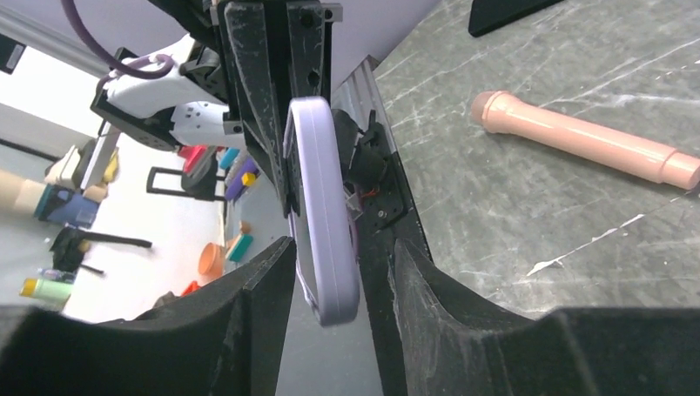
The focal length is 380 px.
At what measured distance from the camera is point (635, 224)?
32.0 centimetres

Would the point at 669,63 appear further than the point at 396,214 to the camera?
No

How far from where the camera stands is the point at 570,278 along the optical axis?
344 millimetres

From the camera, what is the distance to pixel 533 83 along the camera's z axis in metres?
0.450

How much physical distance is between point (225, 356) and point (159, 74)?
403 millimetres

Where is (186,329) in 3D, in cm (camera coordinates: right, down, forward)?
(-2.6, 2.1, 6.0)

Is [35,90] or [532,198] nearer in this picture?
[532,198]

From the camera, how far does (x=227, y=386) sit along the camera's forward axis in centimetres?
7.4

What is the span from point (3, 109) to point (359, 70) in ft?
9.884

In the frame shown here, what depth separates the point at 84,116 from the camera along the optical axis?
2851mm

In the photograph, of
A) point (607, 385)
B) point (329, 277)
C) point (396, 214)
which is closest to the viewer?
point (607, 385)

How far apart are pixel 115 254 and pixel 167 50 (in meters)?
2.415

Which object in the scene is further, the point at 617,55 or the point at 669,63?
the point at 617,55

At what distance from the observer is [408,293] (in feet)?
0.326

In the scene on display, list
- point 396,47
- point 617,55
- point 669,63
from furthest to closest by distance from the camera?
point 396,47, point 617,55, point 669,63

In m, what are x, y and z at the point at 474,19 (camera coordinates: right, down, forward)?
(0.186, -0.265, 0.553)

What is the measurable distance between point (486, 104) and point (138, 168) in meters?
2.934

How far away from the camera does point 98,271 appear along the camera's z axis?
7.548 feet

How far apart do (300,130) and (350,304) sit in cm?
5.3

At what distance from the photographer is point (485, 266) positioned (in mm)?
415

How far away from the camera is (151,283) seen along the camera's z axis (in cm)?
242.9

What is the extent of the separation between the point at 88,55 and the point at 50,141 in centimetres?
277.8

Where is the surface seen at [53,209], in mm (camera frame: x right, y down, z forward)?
(-1909, 72, 2452)
